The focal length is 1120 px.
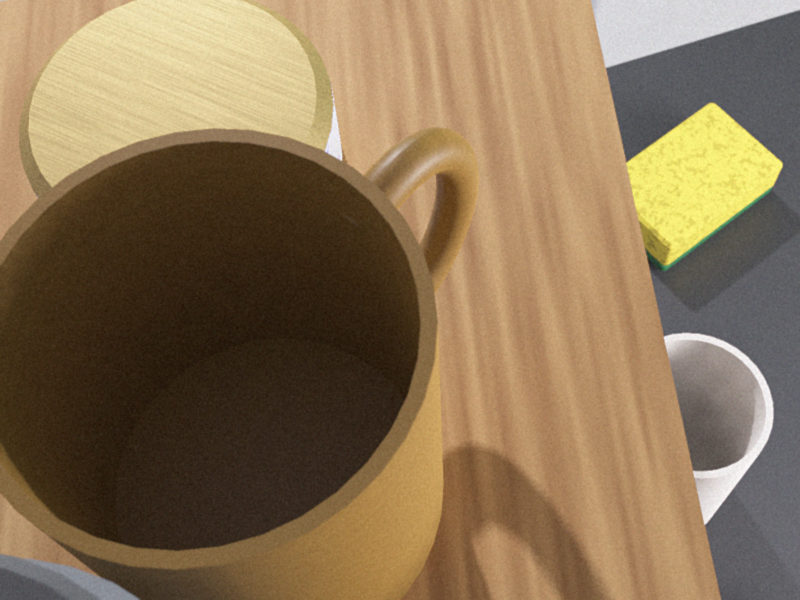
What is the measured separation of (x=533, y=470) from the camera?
0.933 ft

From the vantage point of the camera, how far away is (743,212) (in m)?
0.669

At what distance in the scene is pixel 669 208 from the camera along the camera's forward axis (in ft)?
2.095

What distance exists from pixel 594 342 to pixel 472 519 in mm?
59

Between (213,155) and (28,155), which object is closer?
(213,155)

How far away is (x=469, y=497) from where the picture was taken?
11.10 inches

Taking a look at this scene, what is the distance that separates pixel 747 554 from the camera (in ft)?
1.899

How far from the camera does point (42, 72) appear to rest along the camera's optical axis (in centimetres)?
30.4

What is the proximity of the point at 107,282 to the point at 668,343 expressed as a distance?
32.8 centimetres

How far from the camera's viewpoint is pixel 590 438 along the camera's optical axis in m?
0.287

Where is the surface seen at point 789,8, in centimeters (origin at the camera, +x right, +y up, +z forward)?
(52.0, 38.9, 149.2)

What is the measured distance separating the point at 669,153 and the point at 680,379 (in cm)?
16.3

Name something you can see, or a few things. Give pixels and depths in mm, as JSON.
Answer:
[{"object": "mug", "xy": [233, 364], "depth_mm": 297}]

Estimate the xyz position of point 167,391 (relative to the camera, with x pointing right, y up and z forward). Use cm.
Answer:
(-6.1, -2.4, 29.4)

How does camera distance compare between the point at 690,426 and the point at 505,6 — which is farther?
the point at 690,426

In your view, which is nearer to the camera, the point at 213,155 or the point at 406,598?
the point at 213,155

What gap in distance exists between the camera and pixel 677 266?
25.79 inches

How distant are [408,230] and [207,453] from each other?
10.8cm
